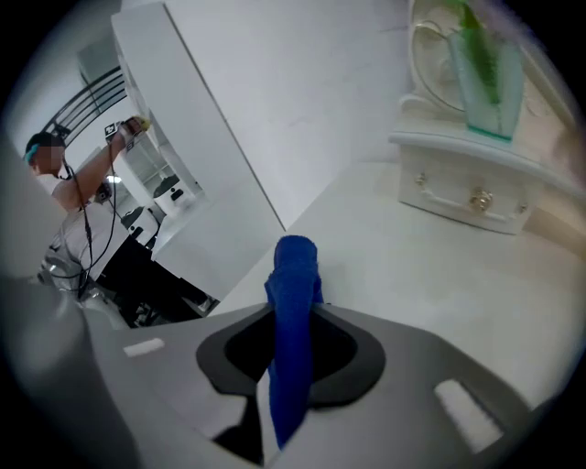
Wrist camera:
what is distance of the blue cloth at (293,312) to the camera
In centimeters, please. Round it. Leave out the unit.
8
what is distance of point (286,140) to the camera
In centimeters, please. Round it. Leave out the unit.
38
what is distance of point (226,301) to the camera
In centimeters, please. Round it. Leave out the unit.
15
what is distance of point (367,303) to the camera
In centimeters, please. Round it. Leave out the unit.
10
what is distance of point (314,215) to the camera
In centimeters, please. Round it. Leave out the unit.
21
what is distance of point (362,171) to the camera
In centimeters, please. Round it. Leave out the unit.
25
